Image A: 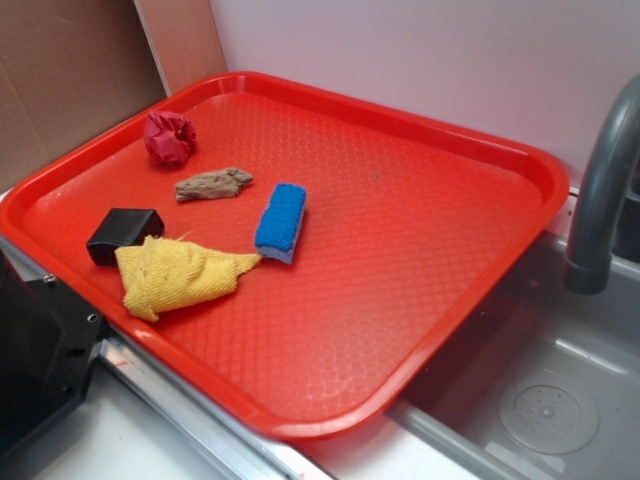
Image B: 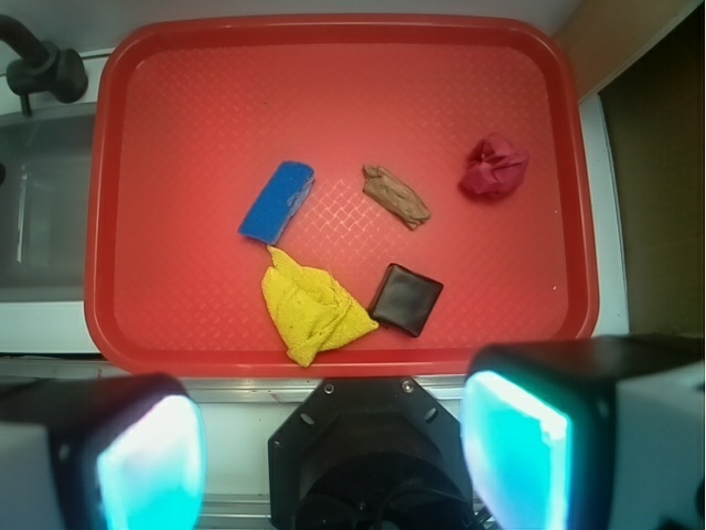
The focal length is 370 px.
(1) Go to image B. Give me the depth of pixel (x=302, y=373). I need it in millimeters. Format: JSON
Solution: {"estimate_mm": 288}
